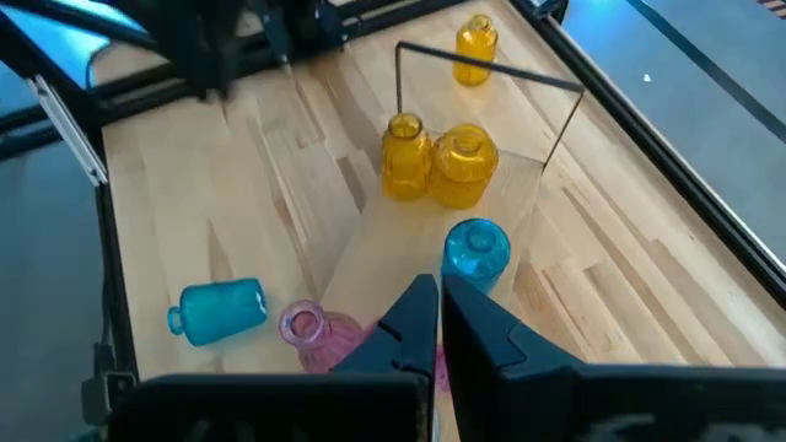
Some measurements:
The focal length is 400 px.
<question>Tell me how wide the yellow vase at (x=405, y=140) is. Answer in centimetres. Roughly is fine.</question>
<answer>Approximately 5 centimetres</answer>
